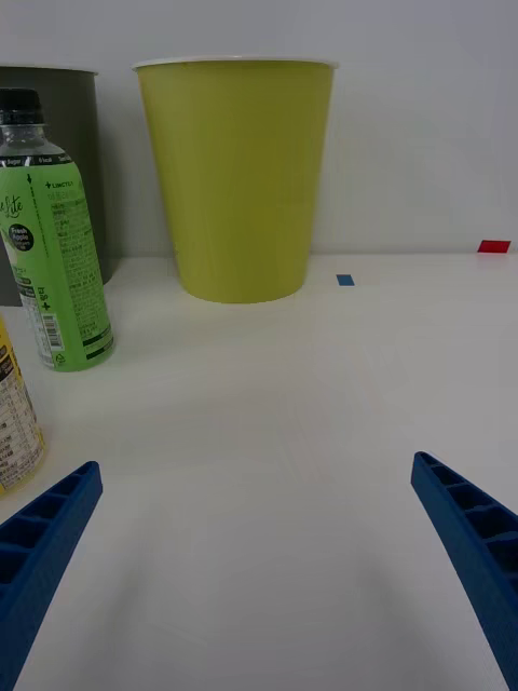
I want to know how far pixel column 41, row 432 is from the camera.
Looks like 26.4 cm.
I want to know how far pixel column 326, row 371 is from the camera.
Looks like 35.5 cm.
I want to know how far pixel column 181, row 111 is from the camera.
Looks like 37.7 cm.
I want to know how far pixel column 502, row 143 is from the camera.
Looks like 55.7 cm.
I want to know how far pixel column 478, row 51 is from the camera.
Looks like 50.1 cm.
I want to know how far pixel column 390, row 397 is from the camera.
Looks like 32.4 cm.
